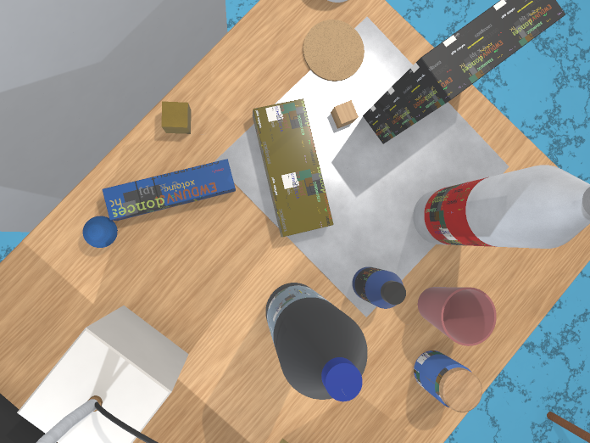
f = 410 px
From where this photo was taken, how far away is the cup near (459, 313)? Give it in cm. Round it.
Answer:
About 64cm.
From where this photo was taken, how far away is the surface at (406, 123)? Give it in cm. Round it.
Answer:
About 56cm.
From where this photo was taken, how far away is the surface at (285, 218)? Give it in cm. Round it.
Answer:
About 60cm.
